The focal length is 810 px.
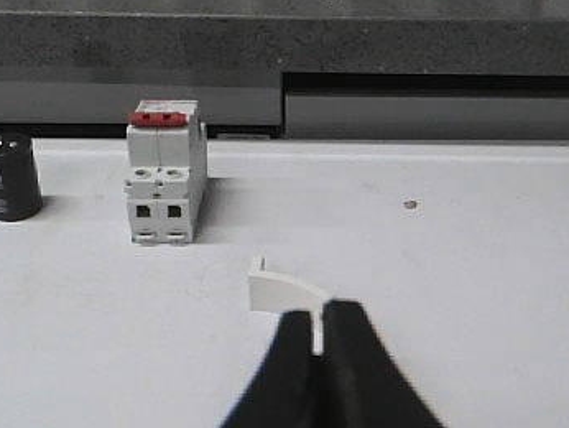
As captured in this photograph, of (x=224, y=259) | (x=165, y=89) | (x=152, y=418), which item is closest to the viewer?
(x=152, y=418)

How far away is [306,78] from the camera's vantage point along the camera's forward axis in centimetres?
58.6

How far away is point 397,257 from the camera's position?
461mm

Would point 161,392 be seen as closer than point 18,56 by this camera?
Yes

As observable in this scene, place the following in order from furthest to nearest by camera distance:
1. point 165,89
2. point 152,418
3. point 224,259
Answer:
point 165,89, point 224,259, point 152,418

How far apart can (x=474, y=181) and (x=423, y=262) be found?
10.3 centimetres

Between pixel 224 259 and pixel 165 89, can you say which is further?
pixel 165 89

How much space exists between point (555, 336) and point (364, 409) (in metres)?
0.34

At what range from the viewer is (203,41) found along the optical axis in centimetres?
54.3

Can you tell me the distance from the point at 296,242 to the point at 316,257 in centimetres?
1.9

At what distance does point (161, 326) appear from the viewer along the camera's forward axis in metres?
0.41

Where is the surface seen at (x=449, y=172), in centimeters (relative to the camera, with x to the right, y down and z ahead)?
(11.2, -2.8, 54.5)

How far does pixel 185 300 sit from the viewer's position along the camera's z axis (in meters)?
0.43

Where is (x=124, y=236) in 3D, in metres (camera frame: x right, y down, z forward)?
(-0.094, 0.013, 0.482)

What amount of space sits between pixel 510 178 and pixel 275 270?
0.19 metres

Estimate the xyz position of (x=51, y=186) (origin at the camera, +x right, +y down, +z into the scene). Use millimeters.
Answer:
(-151, -18, 535)

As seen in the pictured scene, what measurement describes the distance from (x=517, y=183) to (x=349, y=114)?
0.428ft

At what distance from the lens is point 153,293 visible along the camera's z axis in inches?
17.17

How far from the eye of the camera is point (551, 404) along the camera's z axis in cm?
36.3

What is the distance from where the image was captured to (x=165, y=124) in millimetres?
453

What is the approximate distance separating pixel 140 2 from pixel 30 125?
0.407ft

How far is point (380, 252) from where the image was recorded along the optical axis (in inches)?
18.28

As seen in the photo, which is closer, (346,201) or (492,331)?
(492,331)
